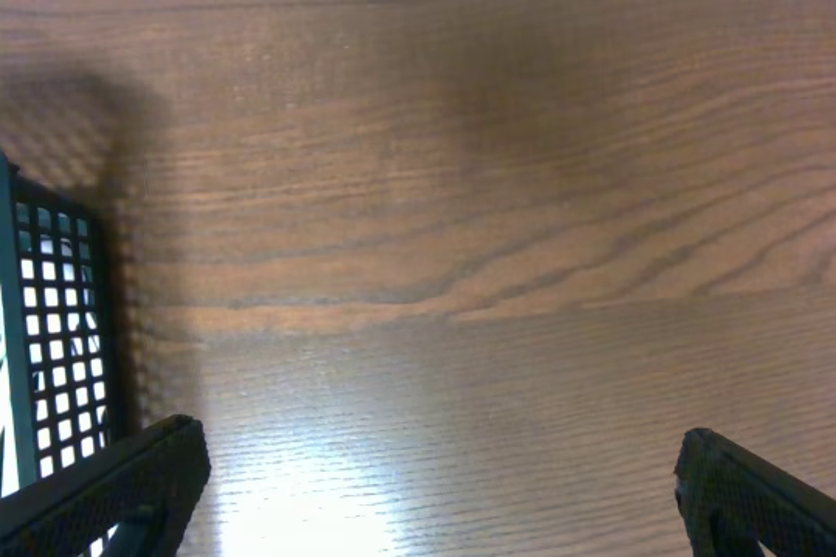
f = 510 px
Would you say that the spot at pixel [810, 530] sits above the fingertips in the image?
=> No
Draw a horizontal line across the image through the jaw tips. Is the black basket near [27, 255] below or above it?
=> Above
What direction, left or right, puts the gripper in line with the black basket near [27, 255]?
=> Left
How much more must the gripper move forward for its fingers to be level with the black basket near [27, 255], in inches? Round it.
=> 5 in
